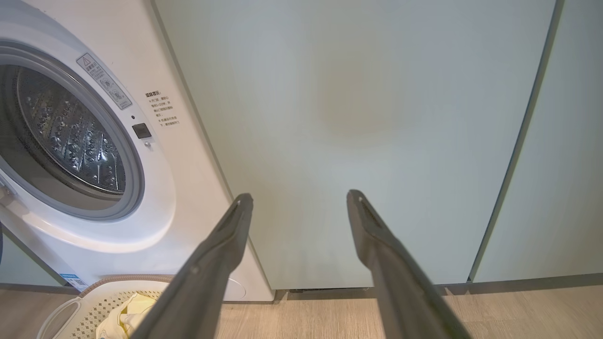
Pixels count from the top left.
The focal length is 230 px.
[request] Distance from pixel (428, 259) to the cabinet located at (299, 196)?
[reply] ~28 cm
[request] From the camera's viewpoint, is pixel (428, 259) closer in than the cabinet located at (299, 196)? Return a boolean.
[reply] false
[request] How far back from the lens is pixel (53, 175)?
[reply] ~46 cm
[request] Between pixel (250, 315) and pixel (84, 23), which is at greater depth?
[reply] pixel (250, 315)
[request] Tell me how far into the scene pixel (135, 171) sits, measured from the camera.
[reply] ~38 cm
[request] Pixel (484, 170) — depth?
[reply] ~32 cm
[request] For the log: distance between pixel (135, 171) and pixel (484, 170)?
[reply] ~54 cm
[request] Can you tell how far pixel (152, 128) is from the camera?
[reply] ~34 cm
